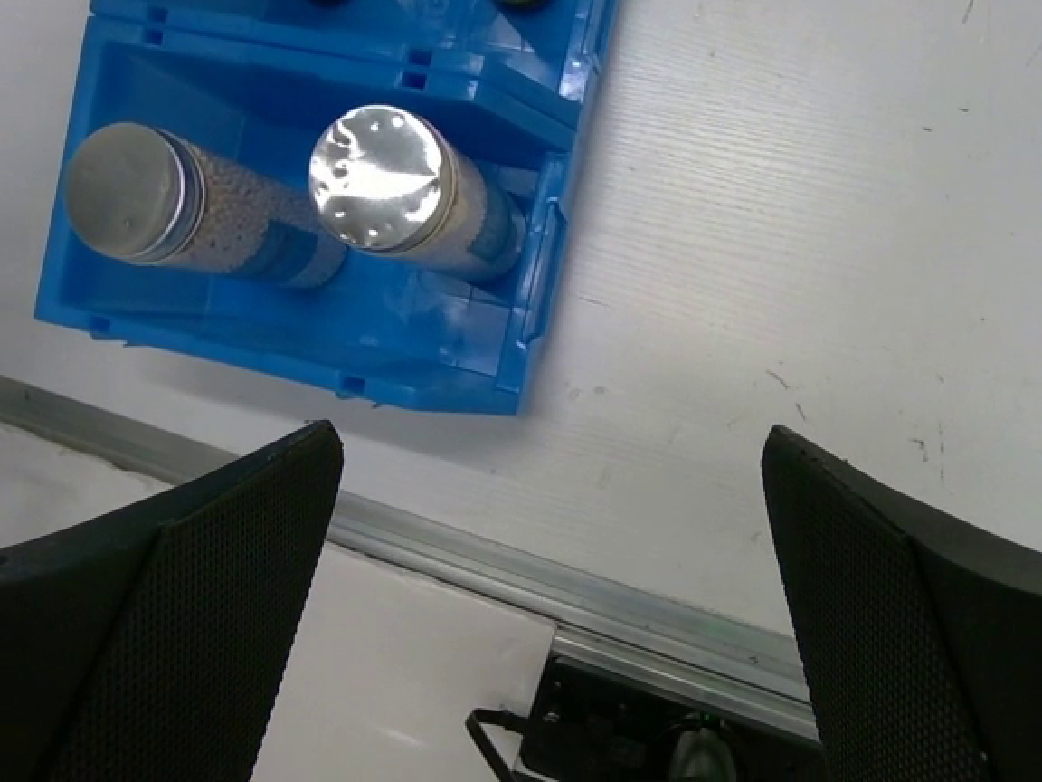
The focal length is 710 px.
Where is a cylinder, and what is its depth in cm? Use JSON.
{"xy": [151, 201], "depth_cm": 29.2}
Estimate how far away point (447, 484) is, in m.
0.435
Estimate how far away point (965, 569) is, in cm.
7.4
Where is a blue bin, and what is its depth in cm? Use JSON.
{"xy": [207, 47], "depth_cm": 33.4}
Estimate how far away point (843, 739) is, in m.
0.103
